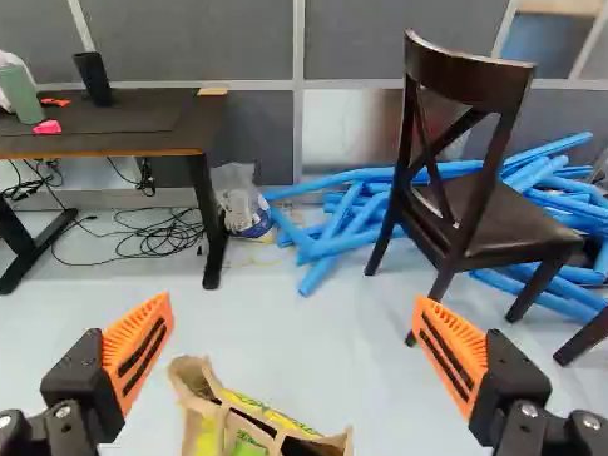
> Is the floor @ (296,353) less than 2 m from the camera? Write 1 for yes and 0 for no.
1
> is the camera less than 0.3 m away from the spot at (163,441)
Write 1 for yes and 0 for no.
0
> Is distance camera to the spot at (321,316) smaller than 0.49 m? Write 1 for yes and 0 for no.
0
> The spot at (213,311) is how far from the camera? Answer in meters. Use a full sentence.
The spot at (213,311) is at a depth of 1.178 m.
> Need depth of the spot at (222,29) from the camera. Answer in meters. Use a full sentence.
Looking through the camera, the spot at (222,29) is about 1.149 m away.
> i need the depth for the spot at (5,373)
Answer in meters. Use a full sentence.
From the lens, the spot at (5,373) is about 0.949 m away.
